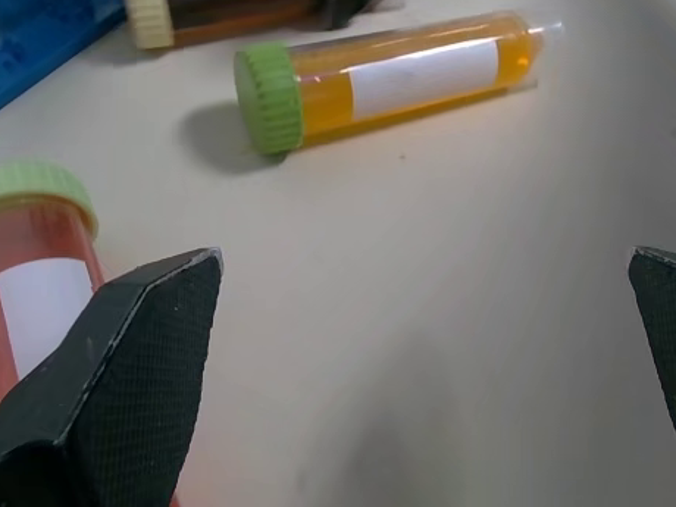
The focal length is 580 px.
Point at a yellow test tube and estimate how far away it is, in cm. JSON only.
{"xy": [307, 94], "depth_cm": 18.3}
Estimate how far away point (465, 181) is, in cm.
19.8
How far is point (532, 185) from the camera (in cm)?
19.9
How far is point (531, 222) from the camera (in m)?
0.189
